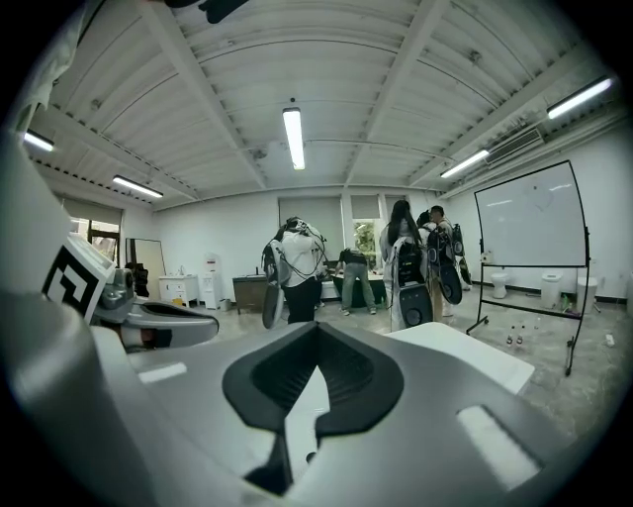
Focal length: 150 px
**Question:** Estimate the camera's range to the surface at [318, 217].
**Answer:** 340.8 cm.

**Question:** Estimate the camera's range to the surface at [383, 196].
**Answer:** 338.7 cm.

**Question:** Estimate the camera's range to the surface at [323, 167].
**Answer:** 276.3 cm.

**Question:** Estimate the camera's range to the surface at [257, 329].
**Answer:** 207.2 cm.

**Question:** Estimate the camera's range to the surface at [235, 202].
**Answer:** 313.8 cm.

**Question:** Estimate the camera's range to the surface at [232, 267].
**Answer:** 306.7 cm.

